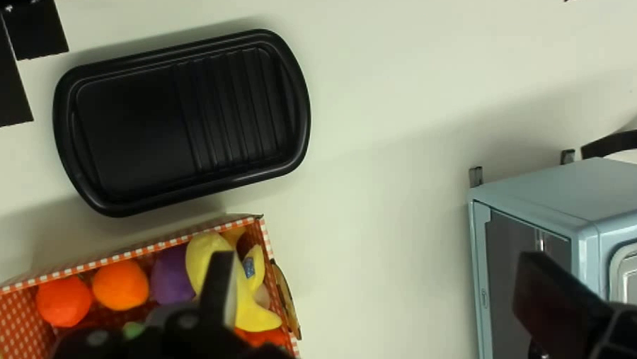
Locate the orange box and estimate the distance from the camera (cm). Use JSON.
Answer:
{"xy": [19, 349], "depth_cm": 45.9}

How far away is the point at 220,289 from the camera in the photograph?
12.8cm

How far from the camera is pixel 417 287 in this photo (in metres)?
0.678

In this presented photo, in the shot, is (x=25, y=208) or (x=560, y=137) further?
(x=560, y=137)

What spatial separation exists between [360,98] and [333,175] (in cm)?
9.3

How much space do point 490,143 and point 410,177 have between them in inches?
4.48

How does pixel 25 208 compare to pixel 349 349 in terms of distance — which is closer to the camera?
pixel 25 208

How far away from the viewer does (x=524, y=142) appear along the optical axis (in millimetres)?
684

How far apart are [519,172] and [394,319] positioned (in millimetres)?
248

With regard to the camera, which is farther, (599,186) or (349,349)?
(349,349)

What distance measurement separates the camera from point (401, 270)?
2.179 ft

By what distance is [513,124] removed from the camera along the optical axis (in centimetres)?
67.4

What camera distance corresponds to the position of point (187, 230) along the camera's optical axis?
1.684 feet

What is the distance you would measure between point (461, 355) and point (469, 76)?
0.373 meters

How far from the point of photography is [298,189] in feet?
1.963

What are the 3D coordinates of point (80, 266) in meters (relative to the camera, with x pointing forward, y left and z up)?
(0.445, 0.213, -0.078)

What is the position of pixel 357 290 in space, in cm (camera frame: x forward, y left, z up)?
(65.0, -4.7, -13.9)

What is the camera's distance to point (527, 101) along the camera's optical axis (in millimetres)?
673
